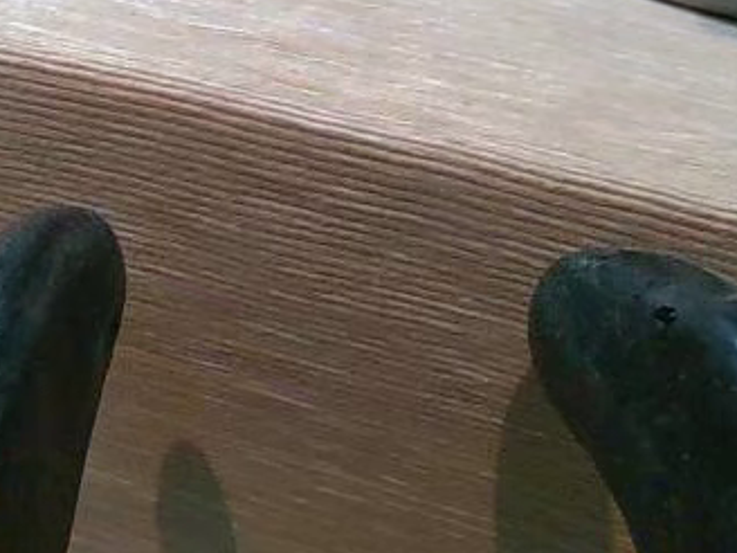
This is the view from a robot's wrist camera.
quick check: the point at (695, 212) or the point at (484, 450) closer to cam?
the point at (695, 212)
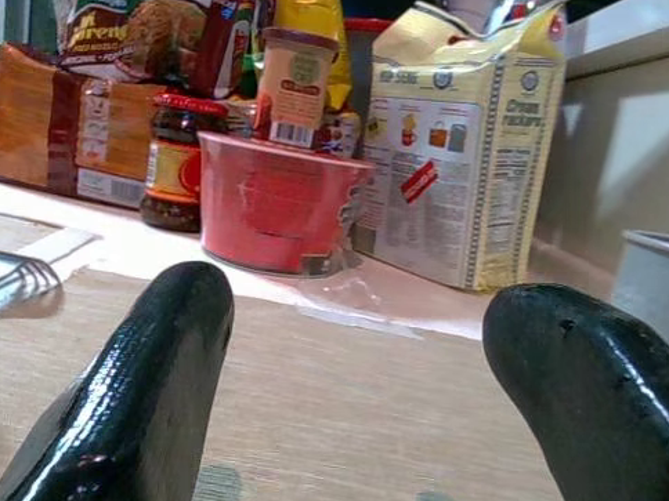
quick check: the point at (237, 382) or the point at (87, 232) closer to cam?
the point at (237, 382)
